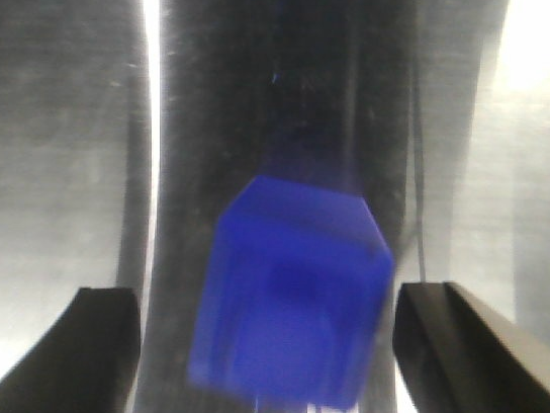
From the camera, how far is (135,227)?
20.3 centimetres

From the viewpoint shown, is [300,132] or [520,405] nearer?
[520,405]

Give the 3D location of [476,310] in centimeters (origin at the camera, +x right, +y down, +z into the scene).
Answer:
(3.9, 2.0, 9.8)

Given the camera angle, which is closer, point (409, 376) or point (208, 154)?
point (409, 376)

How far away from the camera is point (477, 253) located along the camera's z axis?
19.6 cm

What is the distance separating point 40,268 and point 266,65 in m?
0.124

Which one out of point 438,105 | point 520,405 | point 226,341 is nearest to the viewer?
point 520,405

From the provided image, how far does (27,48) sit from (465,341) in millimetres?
186

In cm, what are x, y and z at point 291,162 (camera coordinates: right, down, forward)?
(0.7, -1.7, 19.5)

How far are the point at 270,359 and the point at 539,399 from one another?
65 mm

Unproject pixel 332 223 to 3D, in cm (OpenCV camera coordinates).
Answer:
(1.6, 0.5, 14.1)

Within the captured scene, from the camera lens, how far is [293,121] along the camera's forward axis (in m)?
0.193

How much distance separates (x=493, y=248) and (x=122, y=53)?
16.1 cm

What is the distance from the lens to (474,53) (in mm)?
185

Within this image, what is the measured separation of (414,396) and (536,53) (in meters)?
0.140

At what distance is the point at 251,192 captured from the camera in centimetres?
16.9

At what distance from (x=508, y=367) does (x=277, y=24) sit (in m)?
0.145

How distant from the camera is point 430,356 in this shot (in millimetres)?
94

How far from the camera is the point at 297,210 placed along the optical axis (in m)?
0.147

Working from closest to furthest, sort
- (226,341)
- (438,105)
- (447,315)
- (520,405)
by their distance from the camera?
(520,405), (447,315), (226,341), (438,105)

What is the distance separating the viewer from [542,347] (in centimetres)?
8.8

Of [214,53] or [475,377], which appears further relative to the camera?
[214,53]

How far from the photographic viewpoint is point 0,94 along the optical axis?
19.7cm
